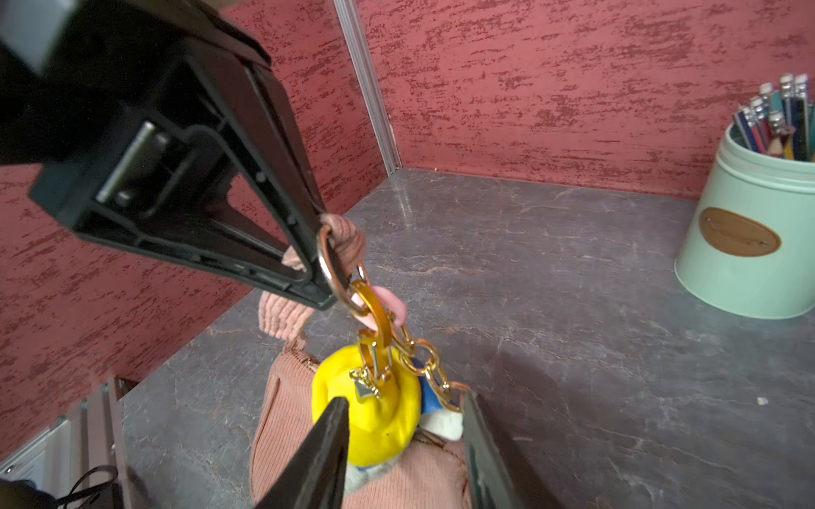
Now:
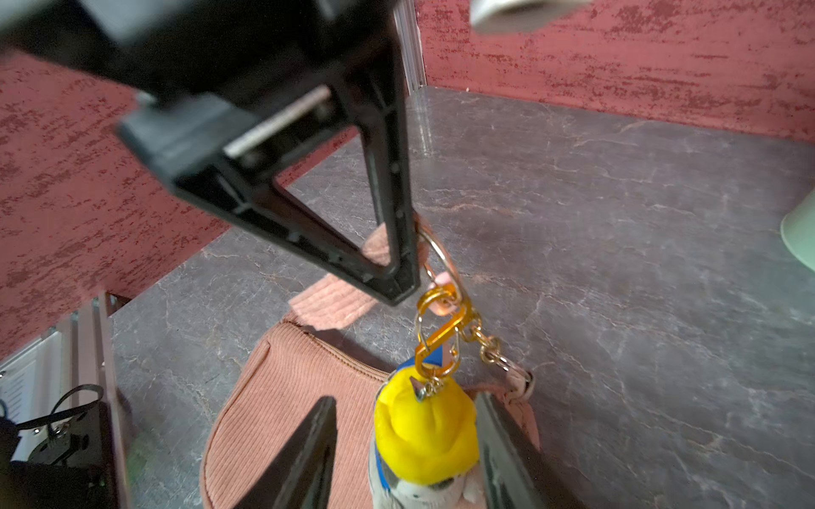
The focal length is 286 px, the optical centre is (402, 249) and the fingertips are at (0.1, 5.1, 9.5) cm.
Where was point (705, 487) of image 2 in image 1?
[633, 483]
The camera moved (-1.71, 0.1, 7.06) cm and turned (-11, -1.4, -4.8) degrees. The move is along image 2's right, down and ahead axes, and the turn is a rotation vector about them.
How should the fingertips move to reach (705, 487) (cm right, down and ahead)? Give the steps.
In image 1: (633, 483)
Lens distortion: small
With the camera's turn undone = (633, 483) rotated by (11, 1.4, 4.8) degrees = (598, 422)
Disparity in x = 598 - 705 = -107 px
Pixels from centre = 598 - 402 = 196 px
Depth = (focal length · move right - pixels from centre · move ahead) / disparity = (286 · (-1.71) - 196 · 7.06) / (-107) = (-489.06 - 1383.76) / (-107) = -1872.82 / (-107) = 17.5 cm
Right of the camera ≈ 18.6 cm
Down from the camera ≈ 13.6 cm
From the fingertips = (right, down, depth) - fingertips = (18.6, 13.6, 17.5) - (0.1, 5.1, 9.5) = (18.5, 8.5, 8.0) cm
If I closed now, would that point be between the fingertips? no
